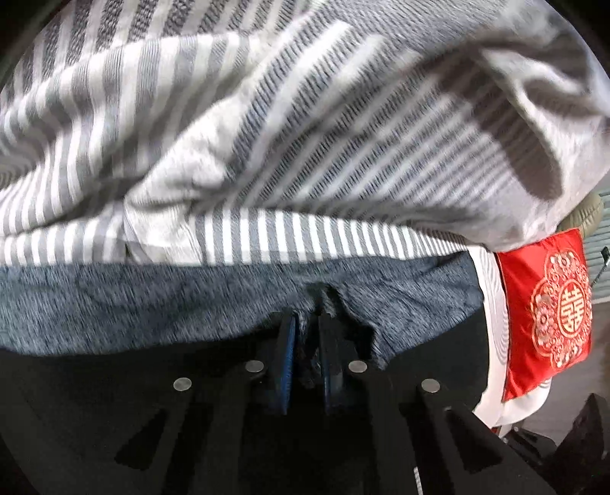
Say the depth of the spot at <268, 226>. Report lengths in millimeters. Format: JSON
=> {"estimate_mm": 183}
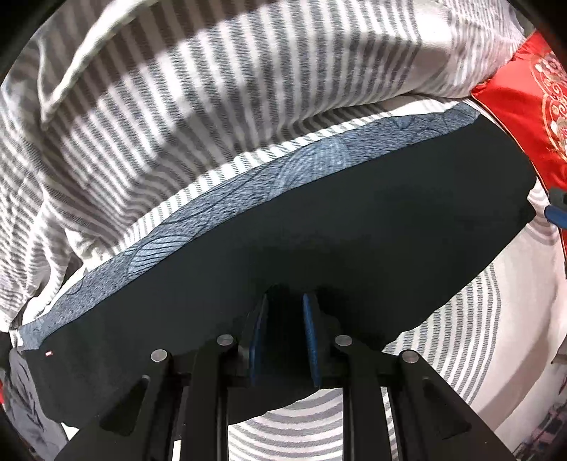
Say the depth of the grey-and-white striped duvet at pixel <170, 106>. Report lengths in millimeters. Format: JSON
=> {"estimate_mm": 121}
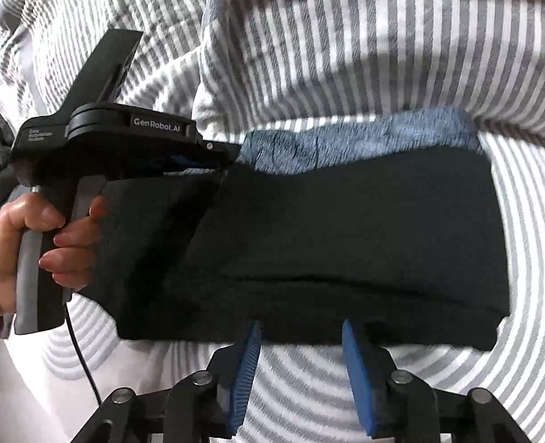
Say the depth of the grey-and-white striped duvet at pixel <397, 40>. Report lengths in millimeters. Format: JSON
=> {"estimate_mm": 175}
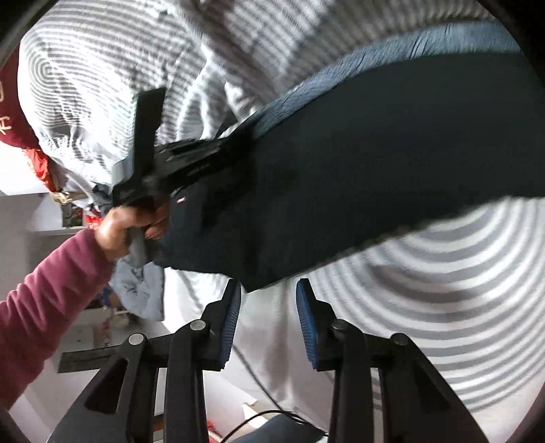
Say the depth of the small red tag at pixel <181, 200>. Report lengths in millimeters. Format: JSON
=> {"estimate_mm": 340}
